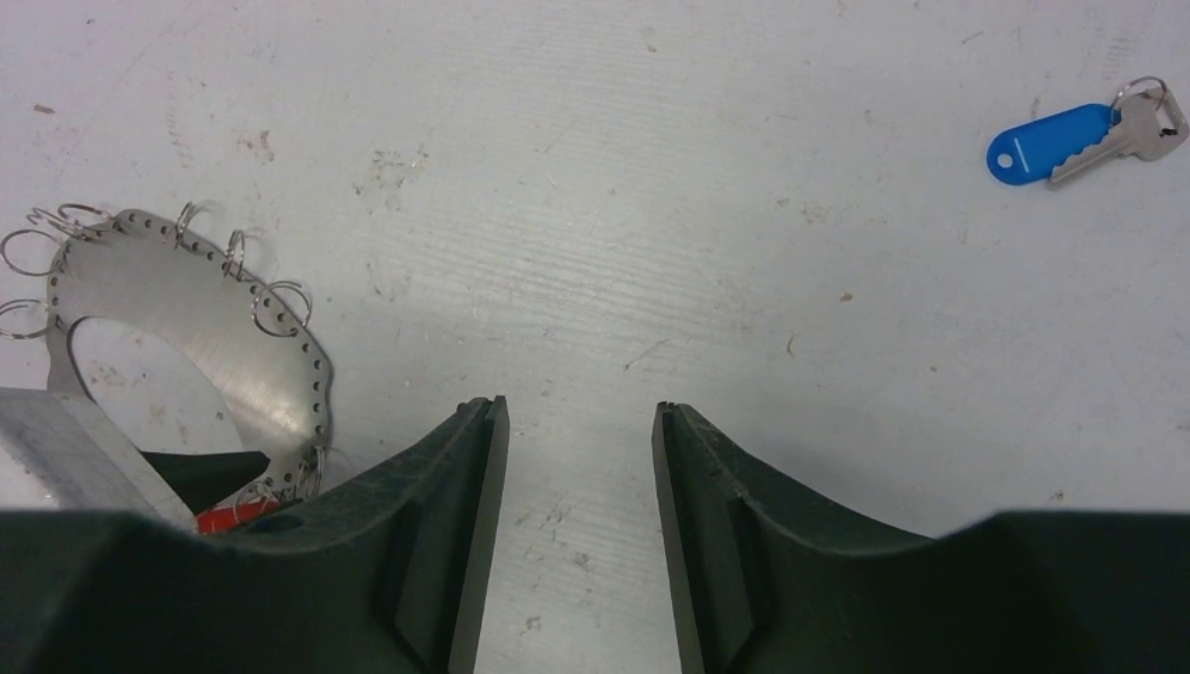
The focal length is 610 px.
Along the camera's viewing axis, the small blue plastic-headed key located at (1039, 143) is 9.1in out.
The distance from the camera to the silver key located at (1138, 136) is 9.0in.
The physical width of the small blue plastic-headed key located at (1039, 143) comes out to 0.7in.
